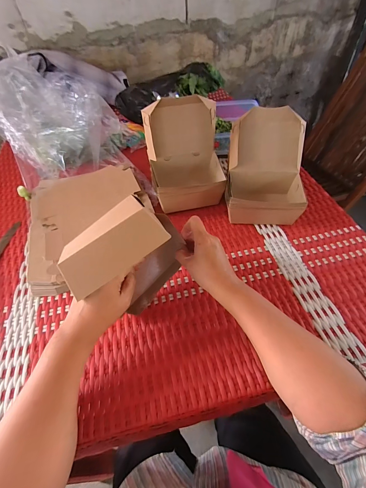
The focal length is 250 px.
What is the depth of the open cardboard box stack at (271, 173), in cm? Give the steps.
Endpoints: (266, 107), (266, 224)
Physical size ≈ 22.4 cm
Size in pixels = 224 − 107 = 117 px
Depth = focal length × physical size / size in pixels = 250 × 22.4 / 117 = 47.9 cm
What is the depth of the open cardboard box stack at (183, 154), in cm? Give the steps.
Endpoints: (175, 97), (192, 209)
Physical size ≈ 22.6 cm
Size in pixels = √((192 − 175)² + (209 − 97)²) = 113 px
Depth = focal length × physical size / size in pixels = 250 × 22.6 / 113 = 50.0 cm
